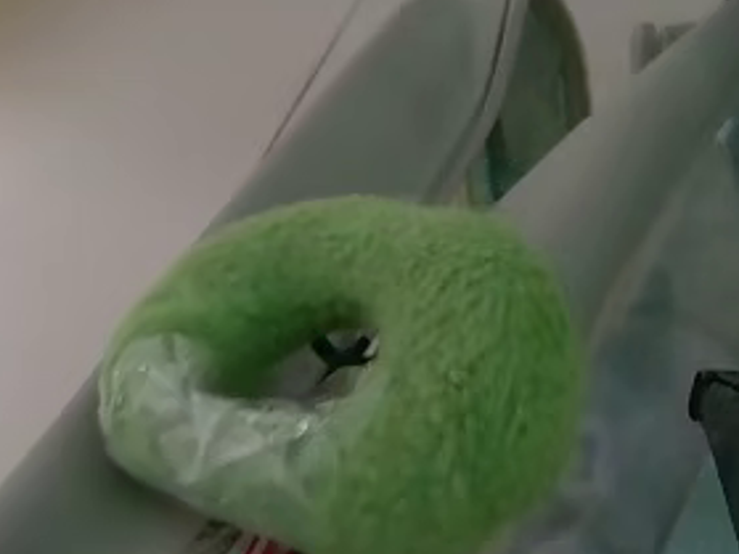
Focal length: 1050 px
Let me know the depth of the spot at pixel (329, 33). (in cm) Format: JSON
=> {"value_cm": 55.7}
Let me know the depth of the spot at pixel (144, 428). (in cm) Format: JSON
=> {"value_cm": 12.4}
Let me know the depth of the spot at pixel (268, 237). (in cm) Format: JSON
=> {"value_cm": 14.0}
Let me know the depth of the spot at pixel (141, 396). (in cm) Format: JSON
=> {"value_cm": 12.7}
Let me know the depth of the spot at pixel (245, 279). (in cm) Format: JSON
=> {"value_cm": 13.6}
